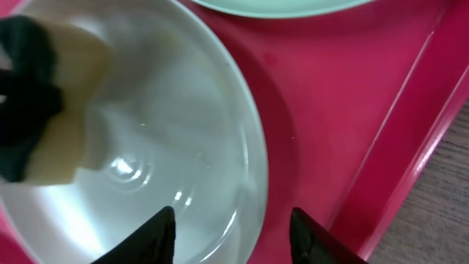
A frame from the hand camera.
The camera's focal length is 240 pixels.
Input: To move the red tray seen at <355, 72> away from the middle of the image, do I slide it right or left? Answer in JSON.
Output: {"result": "right"}
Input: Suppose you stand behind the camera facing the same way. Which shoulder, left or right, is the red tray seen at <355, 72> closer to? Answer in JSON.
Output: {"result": "right"}
